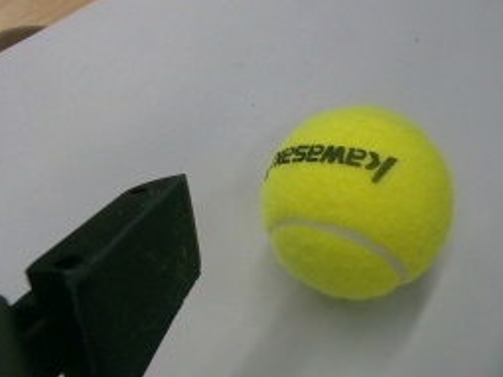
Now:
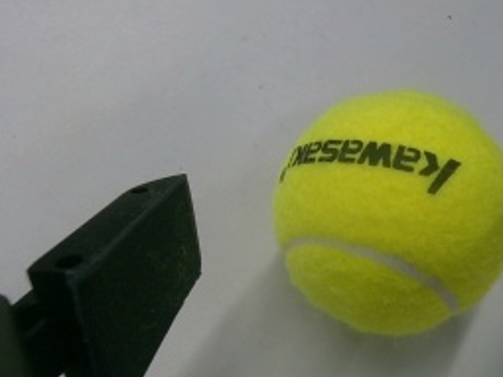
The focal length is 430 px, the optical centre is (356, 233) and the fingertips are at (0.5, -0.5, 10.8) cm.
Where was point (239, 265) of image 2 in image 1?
[235, 252]
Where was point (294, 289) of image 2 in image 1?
[278, 265]
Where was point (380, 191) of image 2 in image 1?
[336, 182]
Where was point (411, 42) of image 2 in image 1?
[382, 63]
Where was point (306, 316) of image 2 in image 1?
[288, 288]
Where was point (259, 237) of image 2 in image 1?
[252, 229]
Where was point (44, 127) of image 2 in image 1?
[76, 144]
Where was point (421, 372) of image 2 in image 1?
[385, 334]
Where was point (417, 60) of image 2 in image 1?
[387, 78]
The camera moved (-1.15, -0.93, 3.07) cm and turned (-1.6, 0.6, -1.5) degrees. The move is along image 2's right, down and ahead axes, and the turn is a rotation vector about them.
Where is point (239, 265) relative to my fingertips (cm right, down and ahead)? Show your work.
Match in image 1: (235, 252)
Lens distortion: small
Corrected for the turn = (235, 252) rotated by (1.6, -0.6, 1.5) degrees = (230, 237)
Shift in y = 237 - 265 = -28 px
Pixels from centre = 237 - 233 = 4 px
Depth = (focal length · move down - pixels from centre · move ahead) / shift = (430 · (-0.93) - 4 · 3.07) / (-28) = (-399.9 - 12.28) / (-28) = -412.18 / (-28) = 14.7 cm
Right of the camera = (x - centre x) · depth / focal length = (239 - 356) · 14.7 / 430 = -4.0 cm
Down from the camera = (y - centre y) · depth / focal length = (265 - 233) · 14.7 / 430 = 1.1 cm
From the fingertips = (right, down, depth) - fingertips = (-4.0, 1.1, 14.7) - (0.5, -0.5, 10.8) = (-4.5, 1.6, 3.9) cm
Between the fingers? no
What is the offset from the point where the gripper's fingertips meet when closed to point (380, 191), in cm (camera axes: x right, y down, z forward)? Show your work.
Match in image 1: (336, 182)
Lens distortion: small
Corrected for the turn = (336, 182) rotated by (1.6, -0.6, 1.5) degrees = (333, 169)
Shift in x = 333 - 380 = -47 px
Pixels from centre = 333 - 356 = -23 px
Depth = (focal length · move right - pixels from centre · move ahead) / shift = (430 · (-1.15) - (-23) · 3.07) / (-47) = (-494.5 - (-70.61)) / (-47) = -423.89 / (-47) = 9.0 cm
Right of the camera = (x - centre x) · depth / focal length = (380 - 356) · 9.0 / 430 = 0.5 cm
Down from the camera = (y - centre y) · depth / focal length = (191 - 233) · 9.0 / 430 = -0.9 cm
From the fingertips = (right, down, depth) - fingertips = (0.5, -0.9, 9.0) - (0.5, -0.5, 10.8) = (0.0, -0.4, -1.8) cm
Between the fingers? yes
